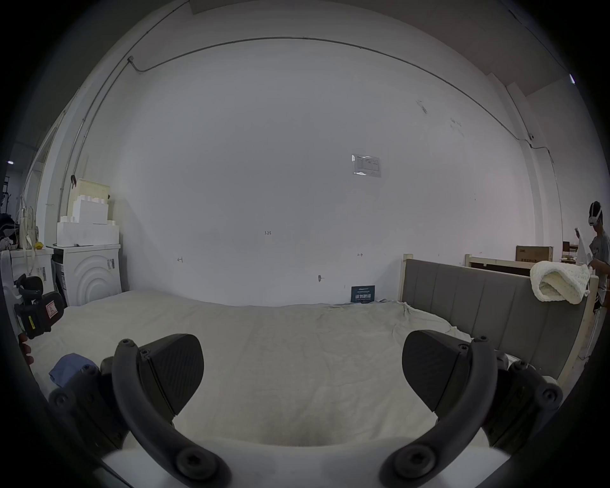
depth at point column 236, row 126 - 1.091 m
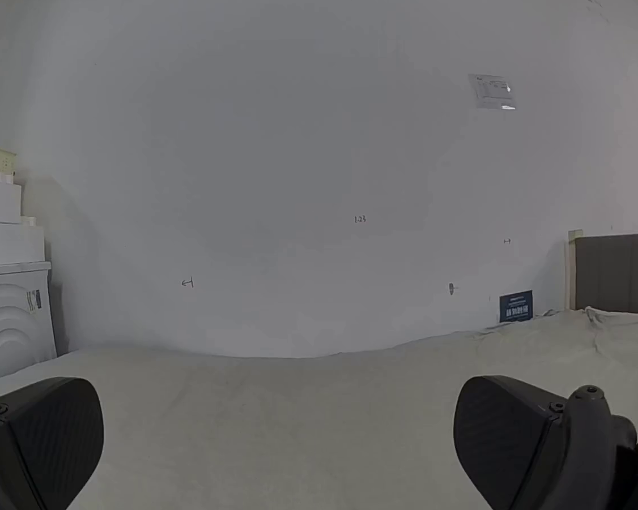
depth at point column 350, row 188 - 1.139 m
